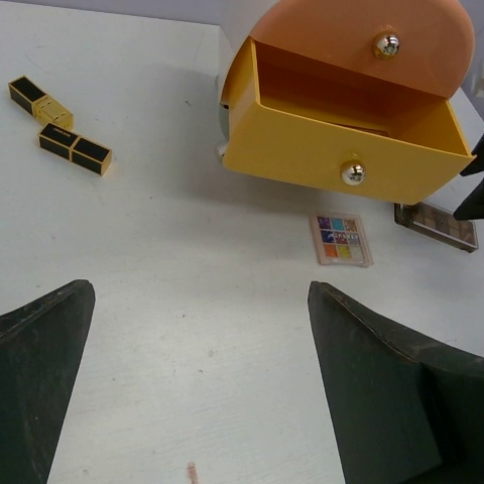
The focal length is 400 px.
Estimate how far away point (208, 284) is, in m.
0.415
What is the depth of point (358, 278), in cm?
47.8
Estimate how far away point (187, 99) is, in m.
0.527
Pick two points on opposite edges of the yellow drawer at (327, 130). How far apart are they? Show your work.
True size ≈ 22.9 cm
Opposite edges: (227, 99), (459, 171)
Size in the image = √((459 − 227)² + (171 − 99)²) = 243 px
